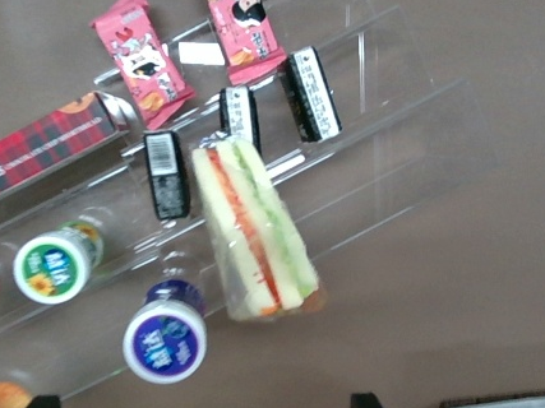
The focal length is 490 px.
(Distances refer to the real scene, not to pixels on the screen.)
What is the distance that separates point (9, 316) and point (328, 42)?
46.0 cm

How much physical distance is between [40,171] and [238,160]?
7.12 inches

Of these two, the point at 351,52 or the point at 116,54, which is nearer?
the point at 116,54

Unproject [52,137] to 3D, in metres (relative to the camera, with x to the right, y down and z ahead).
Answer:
(-0.189, -0.058, 0.414)

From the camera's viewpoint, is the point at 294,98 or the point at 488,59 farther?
the point at 488,59

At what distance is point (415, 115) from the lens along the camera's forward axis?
56.0cm

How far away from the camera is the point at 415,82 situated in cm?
55.7

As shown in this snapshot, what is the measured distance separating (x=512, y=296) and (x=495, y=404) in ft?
0.434

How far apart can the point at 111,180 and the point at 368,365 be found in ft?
1.200

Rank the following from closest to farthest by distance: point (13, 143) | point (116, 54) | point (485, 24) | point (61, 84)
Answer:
1. point (13, 143)
2. point (116, 54)
3. point (61, 84)
4. point (485, 24)

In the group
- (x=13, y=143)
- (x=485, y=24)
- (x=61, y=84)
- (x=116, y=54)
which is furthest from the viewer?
(x=485, y=24)

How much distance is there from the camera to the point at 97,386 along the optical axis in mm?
552

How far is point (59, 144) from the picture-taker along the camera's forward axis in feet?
1.364

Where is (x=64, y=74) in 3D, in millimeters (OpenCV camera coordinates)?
(-221, -138, 515)

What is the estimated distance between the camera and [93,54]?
0.516 meters

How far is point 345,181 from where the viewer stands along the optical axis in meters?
0.559

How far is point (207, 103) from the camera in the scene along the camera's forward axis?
47.7cm

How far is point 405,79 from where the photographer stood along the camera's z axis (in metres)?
0.555

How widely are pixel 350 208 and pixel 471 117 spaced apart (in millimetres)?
168

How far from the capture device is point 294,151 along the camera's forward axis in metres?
0.542

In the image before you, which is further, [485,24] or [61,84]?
[485,24]

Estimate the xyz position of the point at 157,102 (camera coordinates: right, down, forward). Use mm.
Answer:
(-110, -97, 468)

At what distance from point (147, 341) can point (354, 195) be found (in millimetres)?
314
